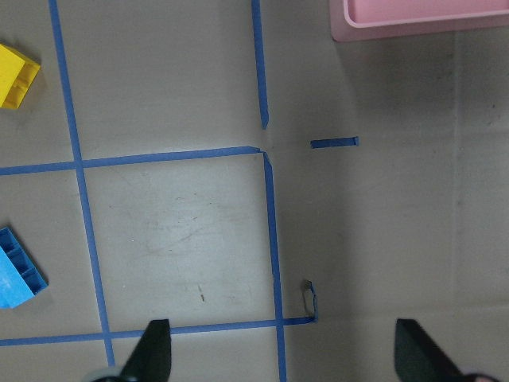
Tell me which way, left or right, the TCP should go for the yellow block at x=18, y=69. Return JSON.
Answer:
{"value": "left"}
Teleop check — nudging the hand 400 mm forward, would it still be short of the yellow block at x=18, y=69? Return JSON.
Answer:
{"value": false}
